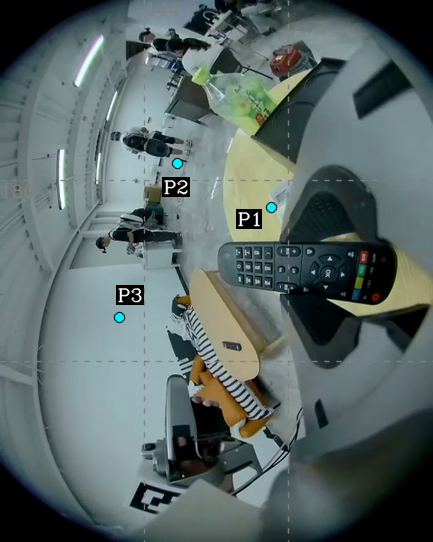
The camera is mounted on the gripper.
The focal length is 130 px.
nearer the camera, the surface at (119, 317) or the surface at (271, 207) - The surface at (271, 207).
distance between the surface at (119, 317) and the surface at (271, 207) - 7.7 ft.
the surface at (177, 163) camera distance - 9.0 ft.
